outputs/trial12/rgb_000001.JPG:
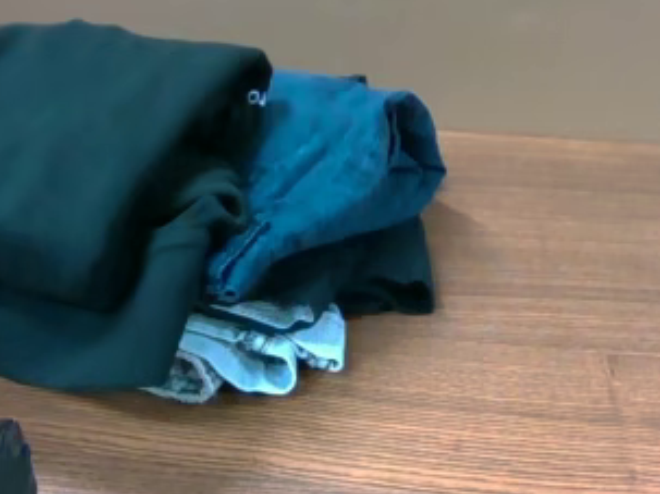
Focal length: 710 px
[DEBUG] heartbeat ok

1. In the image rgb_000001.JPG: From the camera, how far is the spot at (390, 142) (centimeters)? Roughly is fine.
40
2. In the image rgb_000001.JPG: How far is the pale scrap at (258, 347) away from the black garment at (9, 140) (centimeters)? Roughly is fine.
15
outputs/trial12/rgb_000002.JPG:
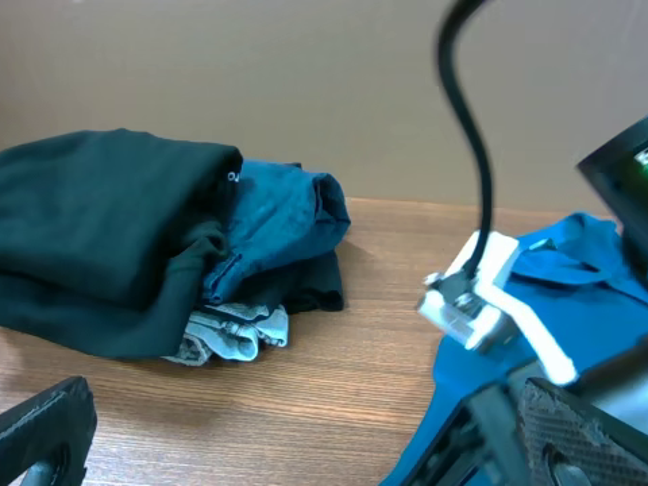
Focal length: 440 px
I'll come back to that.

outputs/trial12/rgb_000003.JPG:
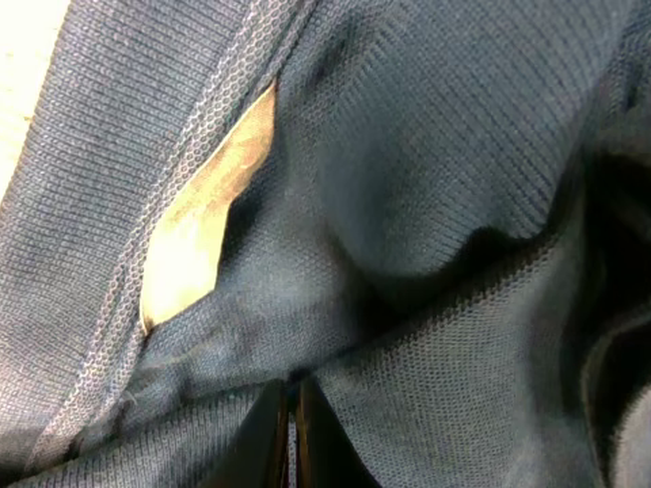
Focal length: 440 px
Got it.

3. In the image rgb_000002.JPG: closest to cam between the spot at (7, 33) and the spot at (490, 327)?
spot at (490, 327)
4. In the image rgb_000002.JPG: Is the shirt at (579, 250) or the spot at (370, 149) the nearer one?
shirt at (579, 250)
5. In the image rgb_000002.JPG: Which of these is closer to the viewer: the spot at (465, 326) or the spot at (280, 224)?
spot at (465, 326)
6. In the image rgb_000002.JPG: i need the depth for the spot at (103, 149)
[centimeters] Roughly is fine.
35
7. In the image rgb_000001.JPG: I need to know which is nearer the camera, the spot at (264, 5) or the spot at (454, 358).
spot at (454, 358)
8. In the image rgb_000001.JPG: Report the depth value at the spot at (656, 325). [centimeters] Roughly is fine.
38
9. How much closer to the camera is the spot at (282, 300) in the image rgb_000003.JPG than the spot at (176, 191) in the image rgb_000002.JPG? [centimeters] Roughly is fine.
22
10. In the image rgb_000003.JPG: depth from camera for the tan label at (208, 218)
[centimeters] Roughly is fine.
8
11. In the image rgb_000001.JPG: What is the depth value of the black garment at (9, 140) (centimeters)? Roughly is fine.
33
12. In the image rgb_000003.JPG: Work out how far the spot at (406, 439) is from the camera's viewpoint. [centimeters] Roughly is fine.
10
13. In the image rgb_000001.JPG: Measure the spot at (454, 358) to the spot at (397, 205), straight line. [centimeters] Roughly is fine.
9
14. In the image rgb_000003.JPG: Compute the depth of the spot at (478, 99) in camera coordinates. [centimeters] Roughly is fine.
7
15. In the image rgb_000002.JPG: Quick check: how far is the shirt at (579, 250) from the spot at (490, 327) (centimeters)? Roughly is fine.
34
